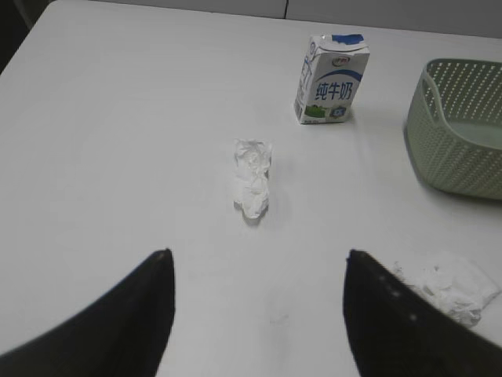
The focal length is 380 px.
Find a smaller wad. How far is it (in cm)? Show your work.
Location: (252, 177)
Opposite edges: (233, 179), (267, 181)
Span in pixels = √((267 − 233)² + (181 − 179)²) = 34 px
Actual span ≈ 3.7 cm
Depth = focal length × actual span / span in pixels = 380 × 3.7 / 34 = 41.4 cm
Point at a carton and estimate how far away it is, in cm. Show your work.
Location: (329, 79)
Opposite edges: (320, 123), (342, 36)
Span in pixels = √((342 − 320)² + (123 − 36)²) = 90 px
Actual span ≈ 10.9 cm
Depth = focal length × actual span / span in pixels = 380 × 10.9 / 90 = 46.0 cm
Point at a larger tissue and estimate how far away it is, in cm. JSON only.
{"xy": [447, 284], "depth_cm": 35.9}
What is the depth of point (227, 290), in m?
0.348
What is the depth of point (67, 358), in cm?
6.5
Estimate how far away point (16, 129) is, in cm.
44.9
